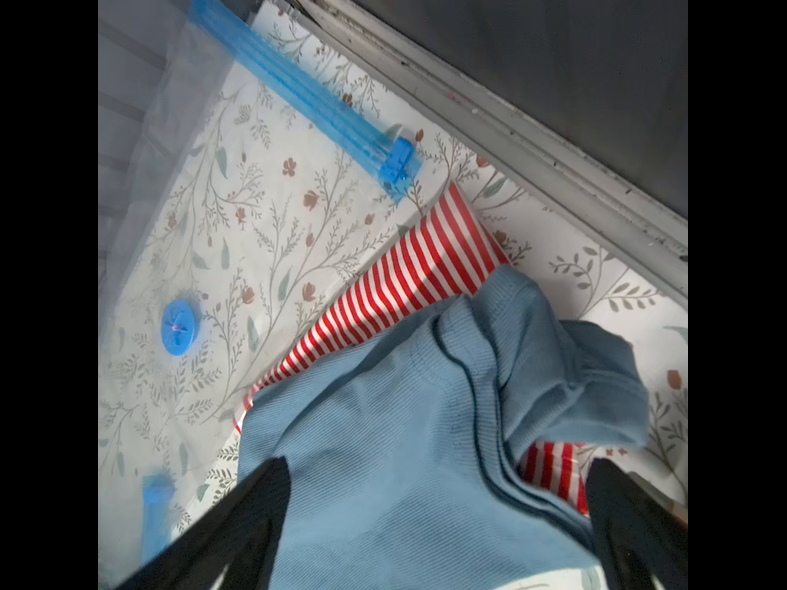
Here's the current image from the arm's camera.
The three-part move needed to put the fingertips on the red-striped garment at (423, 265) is 13 millimeters to the left, 6 millimeters up and 135 millimeters forward.
